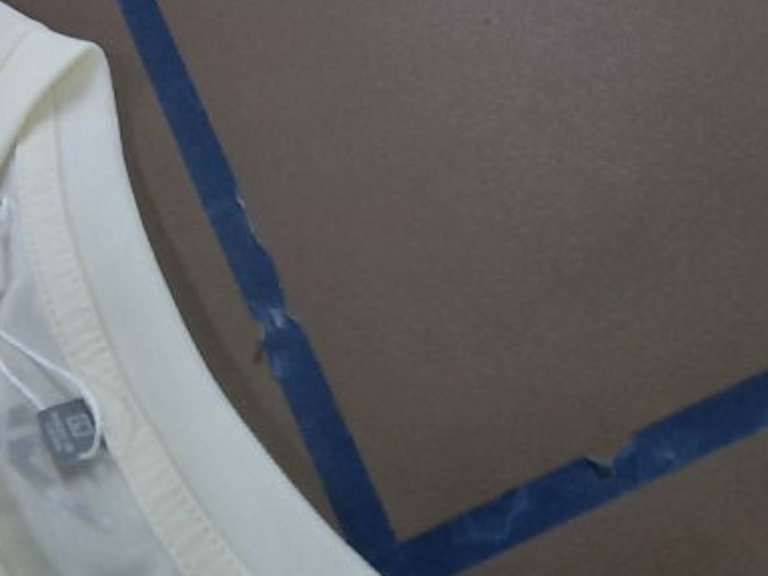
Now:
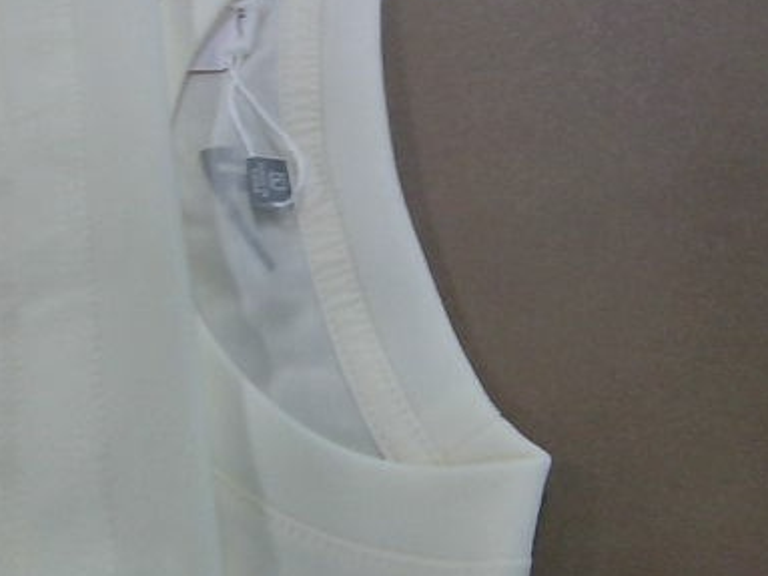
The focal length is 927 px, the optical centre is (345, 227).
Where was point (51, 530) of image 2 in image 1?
out of view
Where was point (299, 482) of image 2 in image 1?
out of view
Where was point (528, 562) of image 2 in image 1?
out of view
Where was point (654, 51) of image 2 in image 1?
out of view
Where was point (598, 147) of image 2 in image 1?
out of view
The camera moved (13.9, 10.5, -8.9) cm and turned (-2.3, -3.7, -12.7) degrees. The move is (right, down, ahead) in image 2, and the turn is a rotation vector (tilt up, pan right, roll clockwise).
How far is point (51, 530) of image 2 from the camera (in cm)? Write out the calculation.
Same point in image 1: out of view, so can't triangulate
Depth by eye: about 22.1 cm
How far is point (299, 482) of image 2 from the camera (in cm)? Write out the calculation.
Same point in image 1: out of view, so can't triangulate
Depth by eye: about 21.4 cm
